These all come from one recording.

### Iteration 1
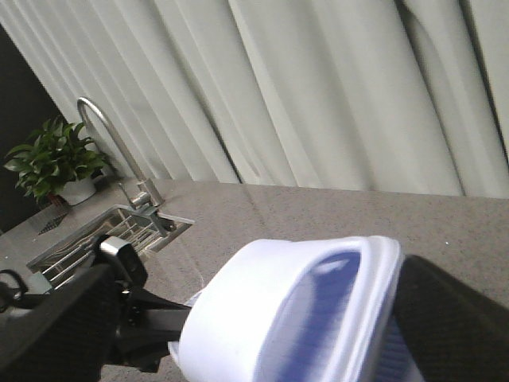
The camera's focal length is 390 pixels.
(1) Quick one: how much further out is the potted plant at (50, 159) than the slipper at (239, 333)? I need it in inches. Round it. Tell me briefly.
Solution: Roughly 56 inches farther from the camera.

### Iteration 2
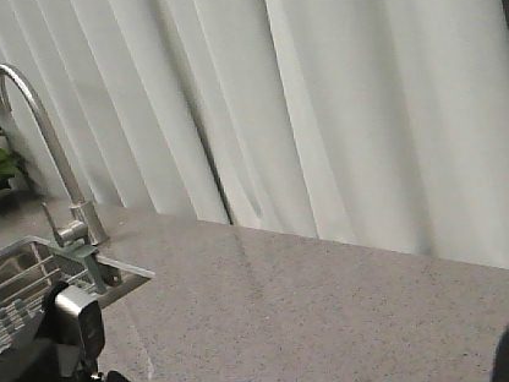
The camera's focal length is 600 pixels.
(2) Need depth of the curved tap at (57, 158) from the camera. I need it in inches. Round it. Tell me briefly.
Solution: Its depth is about 46 inches.
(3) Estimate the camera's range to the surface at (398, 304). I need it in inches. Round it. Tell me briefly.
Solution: The surface at (398, 304) sits about 27 inches away.
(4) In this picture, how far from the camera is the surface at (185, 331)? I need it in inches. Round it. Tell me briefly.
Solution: 31 inches, roughly.
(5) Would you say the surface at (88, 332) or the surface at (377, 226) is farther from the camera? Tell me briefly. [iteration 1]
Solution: The surface at (377, 226) is the farther one.
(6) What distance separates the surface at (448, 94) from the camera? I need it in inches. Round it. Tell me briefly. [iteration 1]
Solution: Roughly 22 inches.
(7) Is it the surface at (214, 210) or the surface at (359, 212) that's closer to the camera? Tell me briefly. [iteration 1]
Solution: Looks like the surface at (359, 212).
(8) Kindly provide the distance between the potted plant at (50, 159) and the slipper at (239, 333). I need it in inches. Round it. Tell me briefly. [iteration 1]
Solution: I'd say 65 inches.
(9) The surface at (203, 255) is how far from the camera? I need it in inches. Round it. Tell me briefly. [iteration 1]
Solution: Close to 32 inches.
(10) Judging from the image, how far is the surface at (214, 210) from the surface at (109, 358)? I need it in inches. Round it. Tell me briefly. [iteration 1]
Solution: It comes to 36 inches.
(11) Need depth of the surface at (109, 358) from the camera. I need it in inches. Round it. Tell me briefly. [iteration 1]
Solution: The surface at (109, 358) sits about 4 inches away.
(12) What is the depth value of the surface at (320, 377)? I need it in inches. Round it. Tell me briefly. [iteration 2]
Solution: It's about 24 inches away.
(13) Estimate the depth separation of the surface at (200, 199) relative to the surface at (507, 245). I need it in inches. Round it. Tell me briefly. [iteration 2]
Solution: By about 18 inches.
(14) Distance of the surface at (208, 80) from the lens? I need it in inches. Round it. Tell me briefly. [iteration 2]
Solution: 37 inches.
